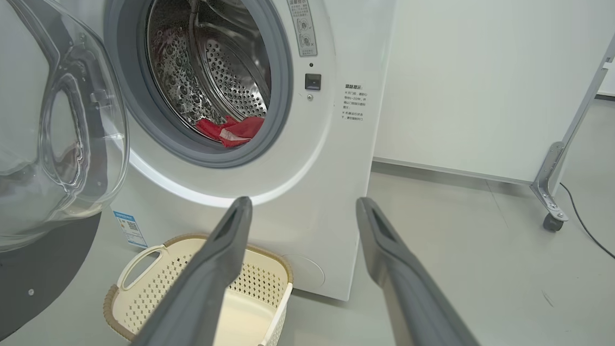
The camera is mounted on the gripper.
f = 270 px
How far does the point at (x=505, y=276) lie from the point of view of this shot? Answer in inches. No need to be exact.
Close to 26 inches.
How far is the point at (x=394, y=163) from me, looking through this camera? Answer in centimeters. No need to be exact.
The depth is 103 centimeters.
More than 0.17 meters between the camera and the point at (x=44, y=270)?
yes
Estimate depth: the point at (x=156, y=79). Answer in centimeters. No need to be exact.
The camera is 50 centimeters from the point at (x=156, y=79).
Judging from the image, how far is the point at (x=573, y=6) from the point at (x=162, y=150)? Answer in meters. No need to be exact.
About 1.02 meters.
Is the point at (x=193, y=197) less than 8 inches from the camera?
no
